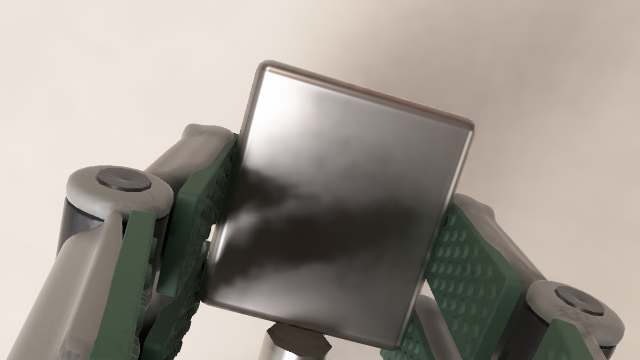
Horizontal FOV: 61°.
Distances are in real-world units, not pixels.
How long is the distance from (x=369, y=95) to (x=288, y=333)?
5.9 centimetres

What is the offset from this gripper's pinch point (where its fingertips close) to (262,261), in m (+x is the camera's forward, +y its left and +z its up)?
(-0.001, 0.012, 0.005)

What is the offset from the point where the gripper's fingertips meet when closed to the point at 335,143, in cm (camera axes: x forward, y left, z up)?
(-0.6, -0.4, 3.2)

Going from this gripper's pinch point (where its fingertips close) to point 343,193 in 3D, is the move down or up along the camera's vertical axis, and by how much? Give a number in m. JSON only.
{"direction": "up", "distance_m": 0.021}

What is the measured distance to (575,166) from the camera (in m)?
0.242

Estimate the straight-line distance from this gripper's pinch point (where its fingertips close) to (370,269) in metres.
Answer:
0.013

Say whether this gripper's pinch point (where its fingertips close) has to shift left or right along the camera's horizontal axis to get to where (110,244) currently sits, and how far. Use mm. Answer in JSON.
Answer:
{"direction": "left", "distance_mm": 25}

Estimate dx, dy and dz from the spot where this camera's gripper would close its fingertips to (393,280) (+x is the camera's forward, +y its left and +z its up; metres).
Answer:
(0.001, -0.018, 0.000)

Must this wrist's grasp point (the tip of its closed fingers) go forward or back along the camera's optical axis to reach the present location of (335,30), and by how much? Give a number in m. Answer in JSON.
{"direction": "forward", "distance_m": 0.094}

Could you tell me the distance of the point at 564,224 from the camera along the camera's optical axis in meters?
0.250

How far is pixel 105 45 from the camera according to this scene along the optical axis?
0.724ft

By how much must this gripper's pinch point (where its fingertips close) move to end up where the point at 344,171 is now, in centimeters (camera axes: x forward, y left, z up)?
(-0.4, -0.7, 2.6)

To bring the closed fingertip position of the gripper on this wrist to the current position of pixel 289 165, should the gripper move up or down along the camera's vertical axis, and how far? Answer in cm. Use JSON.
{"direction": "up", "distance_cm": 2.7}

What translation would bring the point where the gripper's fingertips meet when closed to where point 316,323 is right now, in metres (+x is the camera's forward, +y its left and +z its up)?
(0.003, 0.000, -0.011)

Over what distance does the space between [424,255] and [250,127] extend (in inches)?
1.97

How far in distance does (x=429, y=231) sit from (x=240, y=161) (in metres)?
0.046

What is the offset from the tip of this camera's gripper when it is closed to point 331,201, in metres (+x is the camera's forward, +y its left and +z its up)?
(-0.003, -0.004, 0.019)

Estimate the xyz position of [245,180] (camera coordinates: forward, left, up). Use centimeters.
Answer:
(12.2, 1.7, 0.0)

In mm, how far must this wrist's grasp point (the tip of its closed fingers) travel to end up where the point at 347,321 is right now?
13

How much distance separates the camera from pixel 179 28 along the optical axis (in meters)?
0.219
